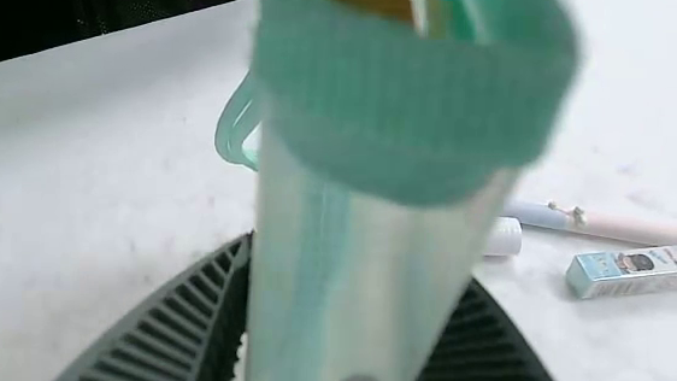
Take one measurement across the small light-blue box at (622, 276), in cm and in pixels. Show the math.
True span ~ 2.0 cm
Endpoints: (620, 252), (624, 294)
Apparent span = sqrt((624 - 620)**2 + (294 - 252)**2) = 42 px
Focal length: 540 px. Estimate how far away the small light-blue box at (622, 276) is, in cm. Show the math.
Distance = focal length * true span / apparent span = 540 * 2.0 / 42 = 25.7 cm
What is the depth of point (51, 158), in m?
0.345
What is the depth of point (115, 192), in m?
0.322
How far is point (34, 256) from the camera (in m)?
0.289
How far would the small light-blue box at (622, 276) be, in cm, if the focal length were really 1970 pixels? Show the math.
Distance = focal length * true span / apparent span = 1970 * 2.0 / 42 = 93.8 cm
